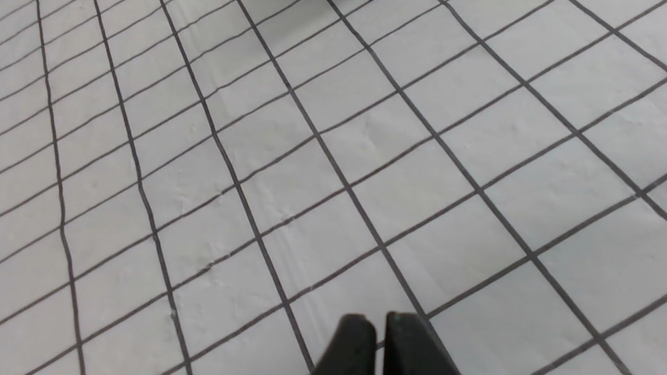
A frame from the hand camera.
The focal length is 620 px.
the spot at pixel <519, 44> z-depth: 30.6 cm
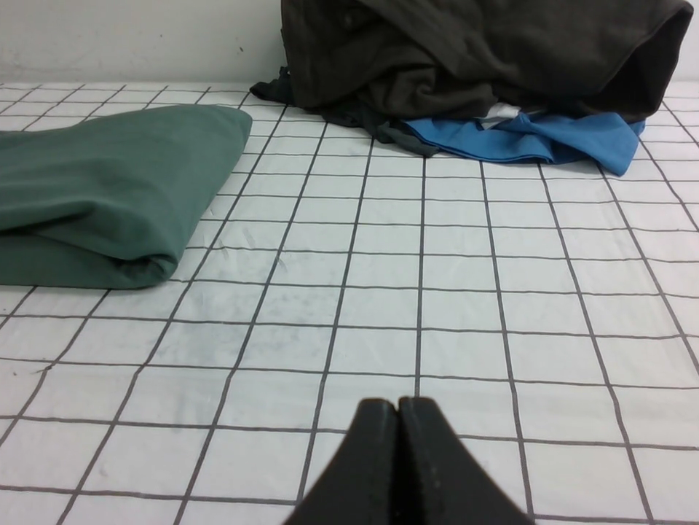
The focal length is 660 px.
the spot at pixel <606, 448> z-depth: 30.2 cm
